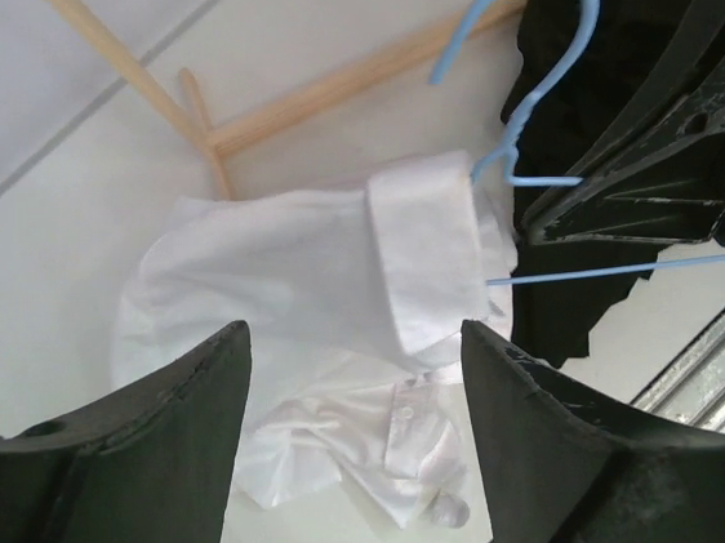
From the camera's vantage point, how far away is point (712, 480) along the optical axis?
0.155 ft

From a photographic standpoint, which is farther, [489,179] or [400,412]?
[489,179]

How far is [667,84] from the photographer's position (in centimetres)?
20.8

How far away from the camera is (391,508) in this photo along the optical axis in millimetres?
465

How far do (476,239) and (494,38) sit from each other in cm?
45.8

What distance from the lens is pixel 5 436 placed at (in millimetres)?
571

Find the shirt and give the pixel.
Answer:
[308, 271]

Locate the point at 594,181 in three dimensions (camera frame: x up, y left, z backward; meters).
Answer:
(0.040, -0.103, -0.221)

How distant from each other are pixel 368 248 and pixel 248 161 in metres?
0.408

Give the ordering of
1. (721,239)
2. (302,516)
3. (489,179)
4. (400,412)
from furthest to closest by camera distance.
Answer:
(489,179) > (302,516) > (400,412) > (721,239)

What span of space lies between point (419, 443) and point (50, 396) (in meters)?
0.435

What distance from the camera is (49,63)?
0.632 meters

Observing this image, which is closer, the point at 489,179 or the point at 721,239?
the point at 721,239

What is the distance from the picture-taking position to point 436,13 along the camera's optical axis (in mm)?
619

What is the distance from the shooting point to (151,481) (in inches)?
3.06

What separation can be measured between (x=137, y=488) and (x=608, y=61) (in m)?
0.521

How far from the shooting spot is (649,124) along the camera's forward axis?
21.2 cm

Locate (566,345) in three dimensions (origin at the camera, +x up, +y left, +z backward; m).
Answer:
(-0.068, -0.189, -0.461)
